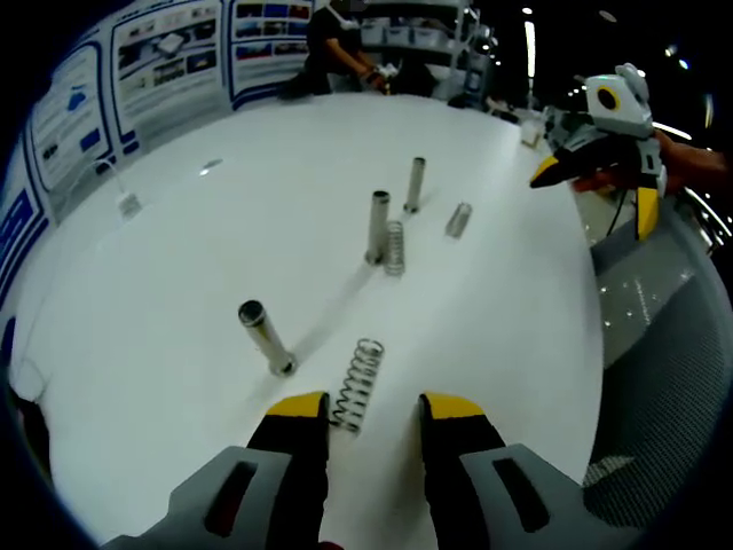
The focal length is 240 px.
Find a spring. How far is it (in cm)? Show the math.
Pixel: (357, 383)
Edges: (343, 381), (372, 390)
Size in pixels = √((372 − 343)² + (390 − 381)²) = 30 px
Physical size ≈ 1.7 cm
Depth = focal length × physical size / size in pixels = 240 × 1.7 / 30 = 13.6 cm
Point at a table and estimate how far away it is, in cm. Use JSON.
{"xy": [172, 229], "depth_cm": 20.7}
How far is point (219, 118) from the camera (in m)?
0.686
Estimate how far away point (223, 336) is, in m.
0.137
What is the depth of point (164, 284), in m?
0.158
